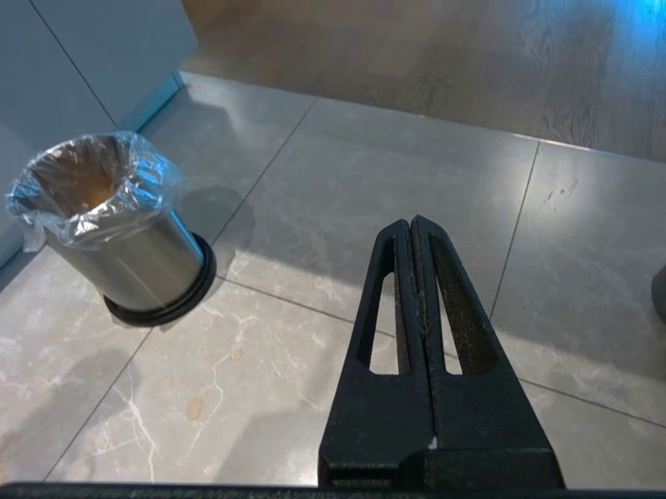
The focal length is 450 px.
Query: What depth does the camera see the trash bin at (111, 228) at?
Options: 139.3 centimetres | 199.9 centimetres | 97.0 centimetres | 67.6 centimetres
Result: 67.6 centimetres
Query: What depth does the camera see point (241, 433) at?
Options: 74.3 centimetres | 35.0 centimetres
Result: 74.3 centimetres
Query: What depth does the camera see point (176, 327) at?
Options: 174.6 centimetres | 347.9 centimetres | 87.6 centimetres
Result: 87.6 centimetres
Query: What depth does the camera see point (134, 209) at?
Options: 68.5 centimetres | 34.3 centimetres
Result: 68.5 centimetres
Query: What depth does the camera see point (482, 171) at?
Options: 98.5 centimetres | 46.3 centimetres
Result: 98.5 centimetres
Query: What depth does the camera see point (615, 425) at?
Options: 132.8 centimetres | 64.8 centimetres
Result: 64.8 centimetres
